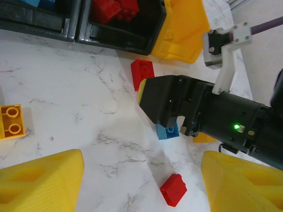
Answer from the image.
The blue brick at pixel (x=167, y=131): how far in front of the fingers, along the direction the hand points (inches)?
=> 6.2 in
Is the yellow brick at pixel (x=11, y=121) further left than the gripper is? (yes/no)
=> yes
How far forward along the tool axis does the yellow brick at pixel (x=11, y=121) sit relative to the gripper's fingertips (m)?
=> 0.065 m
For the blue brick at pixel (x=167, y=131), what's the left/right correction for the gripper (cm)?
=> right 4.0 cm
